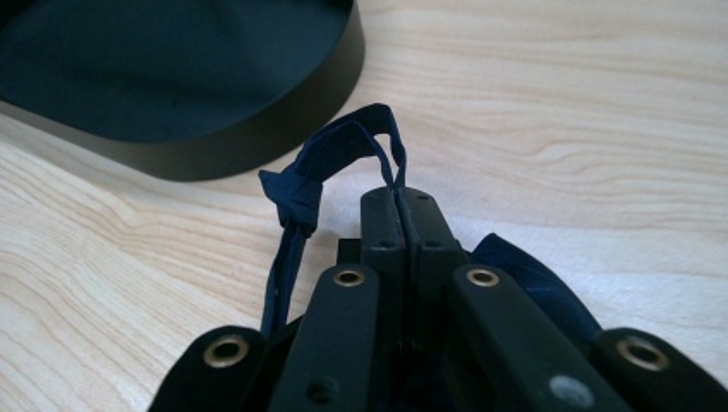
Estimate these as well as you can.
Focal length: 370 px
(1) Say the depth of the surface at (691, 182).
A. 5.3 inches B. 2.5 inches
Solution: A.
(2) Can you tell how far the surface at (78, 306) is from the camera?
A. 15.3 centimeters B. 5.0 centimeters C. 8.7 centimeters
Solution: A.
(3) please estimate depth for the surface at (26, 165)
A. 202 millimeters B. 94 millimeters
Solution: A.
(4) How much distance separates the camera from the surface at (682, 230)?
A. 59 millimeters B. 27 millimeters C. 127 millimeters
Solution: C.
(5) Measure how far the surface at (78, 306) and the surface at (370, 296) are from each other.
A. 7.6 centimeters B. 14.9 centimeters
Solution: B.
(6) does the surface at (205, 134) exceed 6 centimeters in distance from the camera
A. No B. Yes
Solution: B.
